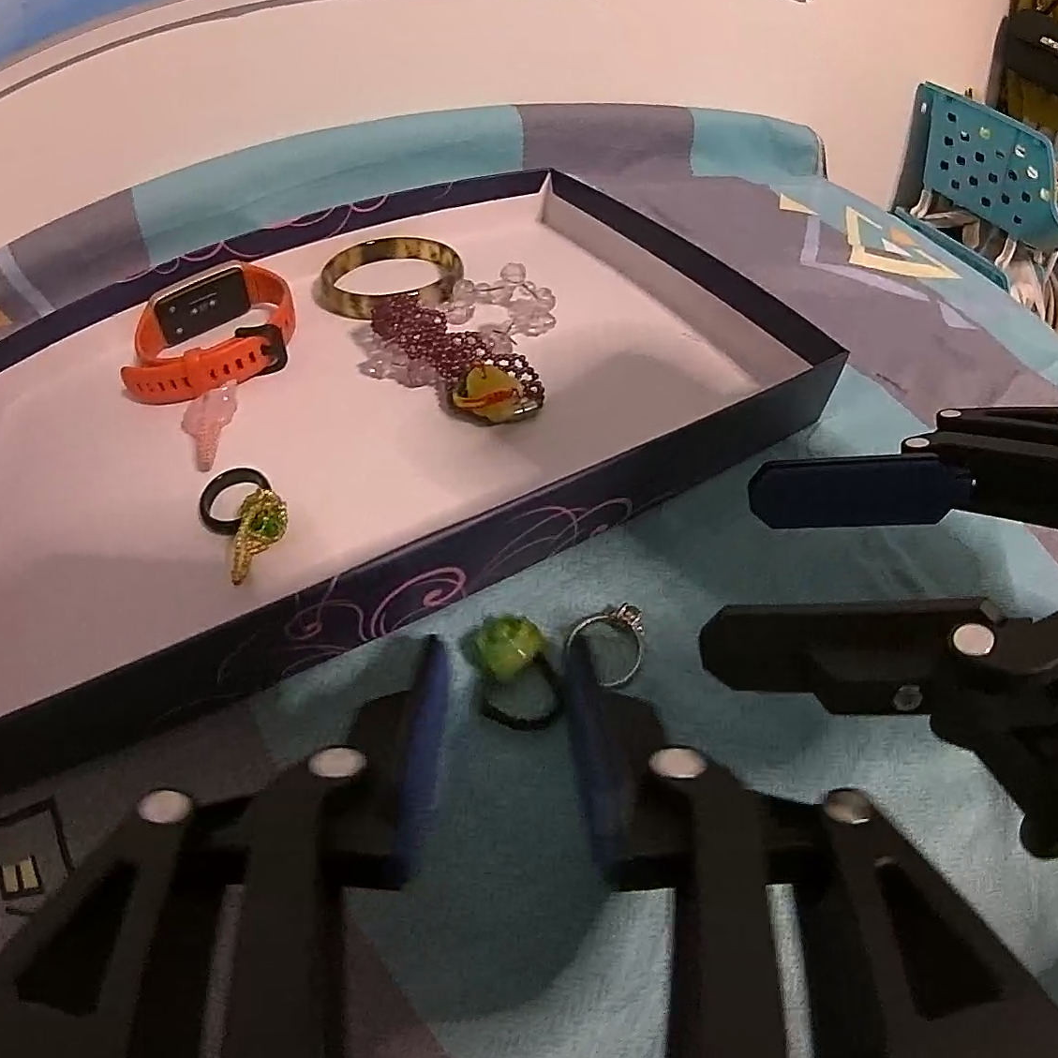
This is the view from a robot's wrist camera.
1. How far would I have to move to get from the orange watch at pixel column 219, row 295 to the green stone at pixel column 506, row 642 in a straight line? Reply in plain English.
The estimated distance from the green stone at pixel column 506, row 642 to the orange watch at pixel column 219, row 295 is 18.4 centimetres.
2. What's the actual width across the green stone at pixel column 506, row 642? Reply in plain English.
A grasp on the green stone at pixel column 506, row 642 requires a jaw opening of about 1.5 centimetres.
